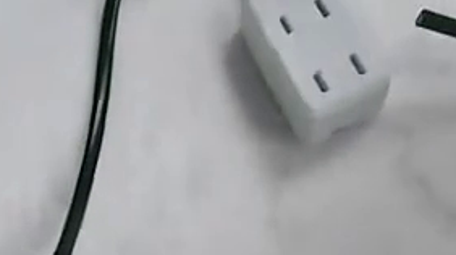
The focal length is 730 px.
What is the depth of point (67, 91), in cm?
24.9
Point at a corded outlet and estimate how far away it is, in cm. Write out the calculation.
Position in the image: (329, 79)
Edge pixels: (266, 78), (354, 24)
Apparent size = √((354 - 266)² + (78 - 24)²) = 103 px
Actual size ≈ 3.0 cm
Distance from the camera = focal length × actual size / apparent size = 730 × 3.0 / 103 = 21.3 cm
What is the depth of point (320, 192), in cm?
22.9
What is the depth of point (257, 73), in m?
0.240
